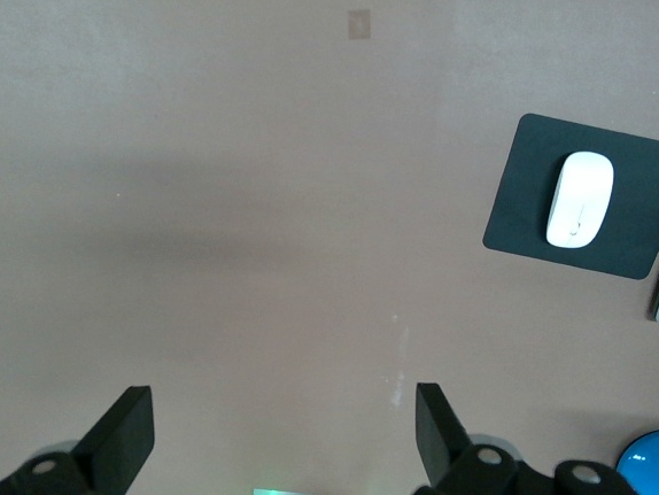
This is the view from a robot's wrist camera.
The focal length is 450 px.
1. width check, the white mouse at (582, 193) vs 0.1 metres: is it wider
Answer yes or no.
No.
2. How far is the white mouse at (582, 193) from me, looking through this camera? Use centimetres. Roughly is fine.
49 centimetres.
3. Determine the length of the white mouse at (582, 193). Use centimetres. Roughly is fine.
11 centimetres.
